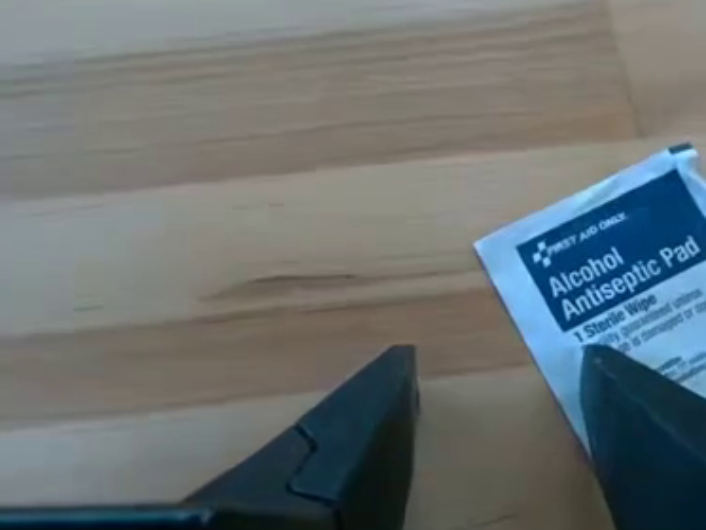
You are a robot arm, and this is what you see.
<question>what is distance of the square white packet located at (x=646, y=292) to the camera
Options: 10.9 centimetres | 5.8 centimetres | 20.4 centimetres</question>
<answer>10.9 centimetres</answer>
